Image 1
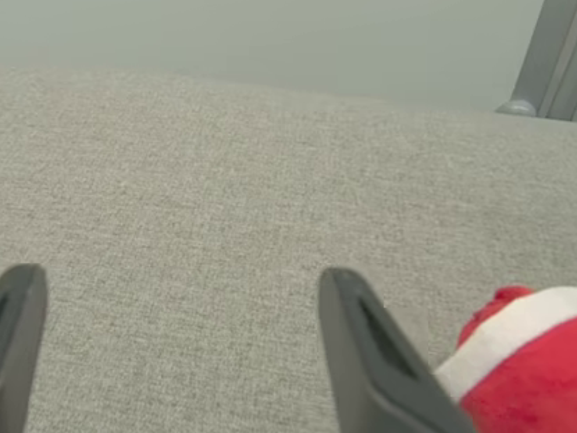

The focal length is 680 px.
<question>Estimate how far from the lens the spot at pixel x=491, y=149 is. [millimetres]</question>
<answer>363</answer>
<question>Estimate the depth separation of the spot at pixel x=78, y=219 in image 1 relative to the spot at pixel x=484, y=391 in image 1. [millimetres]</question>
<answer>112</answer>
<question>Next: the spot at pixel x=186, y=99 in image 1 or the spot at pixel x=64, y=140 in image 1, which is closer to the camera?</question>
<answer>spot at pixel x=64, y=140 in image 1</answer>
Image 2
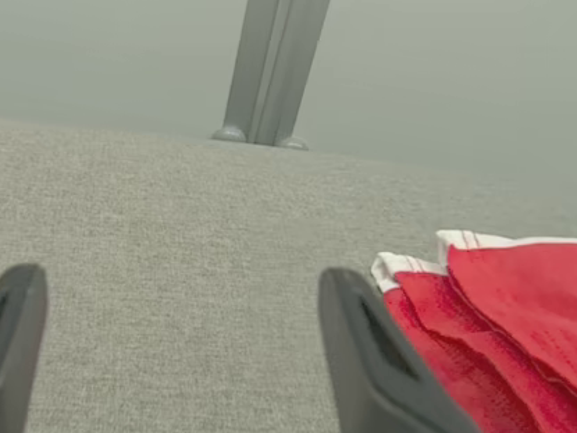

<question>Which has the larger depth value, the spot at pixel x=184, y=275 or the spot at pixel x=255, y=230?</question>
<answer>spot at pixel x=255, y=230</answer>
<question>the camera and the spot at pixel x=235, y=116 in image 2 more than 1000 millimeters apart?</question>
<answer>No.</answer>
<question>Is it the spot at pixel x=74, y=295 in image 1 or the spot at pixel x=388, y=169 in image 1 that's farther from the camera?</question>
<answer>spot at pixel x=388, y=169 in image 1</answer>
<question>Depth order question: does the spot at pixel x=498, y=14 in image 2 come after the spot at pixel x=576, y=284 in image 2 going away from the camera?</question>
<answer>Yes.</answer>
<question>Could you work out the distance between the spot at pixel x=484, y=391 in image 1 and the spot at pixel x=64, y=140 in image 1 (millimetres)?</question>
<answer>245</answer>
